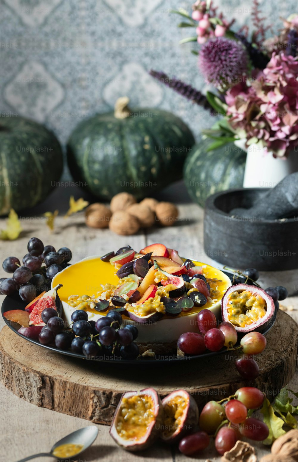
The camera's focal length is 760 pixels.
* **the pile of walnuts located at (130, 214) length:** 5.4 inches
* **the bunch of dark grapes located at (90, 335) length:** 3.3 inches
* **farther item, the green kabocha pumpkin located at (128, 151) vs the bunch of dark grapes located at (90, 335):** the green kabocha pumpkin
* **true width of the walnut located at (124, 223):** 1.3 inches
